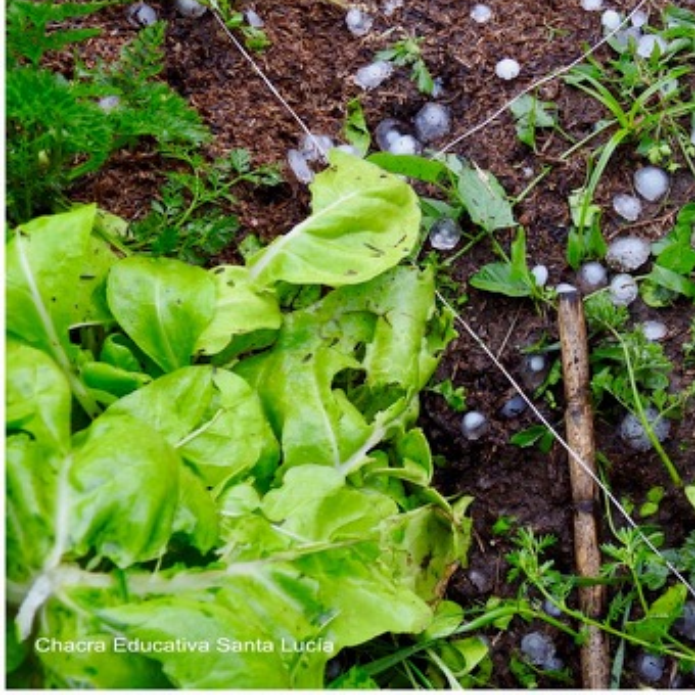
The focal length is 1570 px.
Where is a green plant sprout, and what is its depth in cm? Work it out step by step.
Pixel: (199, 207)
Endpoints: (135, 250), (274, 166)
Span in pixels = √((274 − 135)² + (250 − 166)²) = 162 px
Actual span ≈ 9.8 cm
Depth = focal length × actual span ÷ span in pixels = 1570 × 9.8 ÷ 162 = 95.0 cm
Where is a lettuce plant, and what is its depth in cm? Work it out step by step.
Pixel: (219, 452)
Endpoints: (88, 685), (379, 170)
Span in pixels = √((379 − 88)² + (685 − 170)²) = 592 px
Actual span ≈ 30.9 cm
Depth = focal length × actual span ÷ span in pixels = 1570 × 30.9 ÷ 592 = 81.9 cm
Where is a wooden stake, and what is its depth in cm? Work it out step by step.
Pixel: (585, 485)
Endpoints: (569, 293), (597, 685)
Span in pixels = √((597 − 569)² + (685 − 293)²) = 393 px
Actual span ≈ 23.5 cm
Depth = focal length × actual span ÷ span in pixels = 1570 × 23.5 ÷ 393 = 93.9 cm
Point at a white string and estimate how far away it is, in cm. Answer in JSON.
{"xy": [442, 297], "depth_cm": 97.8}
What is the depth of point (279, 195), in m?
0.988
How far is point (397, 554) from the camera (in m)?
0.866
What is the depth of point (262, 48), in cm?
102.0
